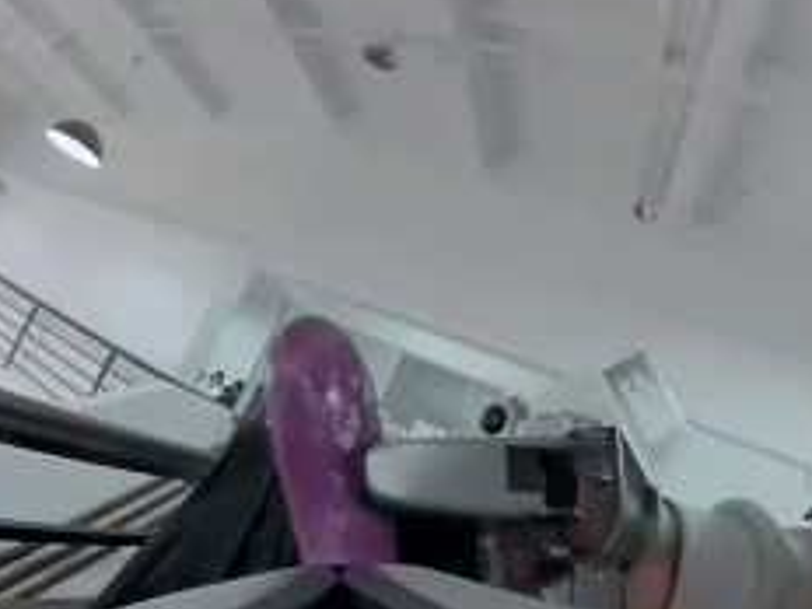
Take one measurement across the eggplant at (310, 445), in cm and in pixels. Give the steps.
True size ≈ 3.9 cm
Edges: (274, 452), (374, 435)
Size in pixels = √((374 − 274)² + (452 − 435)²) = 101 px
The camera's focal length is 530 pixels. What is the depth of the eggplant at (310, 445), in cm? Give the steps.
Depth = focal length × true size / size in pixels = 530 × 3.9 / 101 = 20.5 cm
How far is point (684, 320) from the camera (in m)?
3.131
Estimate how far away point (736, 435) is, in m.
2.749
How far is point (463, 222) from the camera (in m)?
4.066
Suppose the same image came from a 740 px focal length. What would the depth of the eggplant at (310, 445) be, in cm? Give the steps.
Depth = focal length × true size / size in pixels = 740 × 3.9 / 101 = 28.6 cm
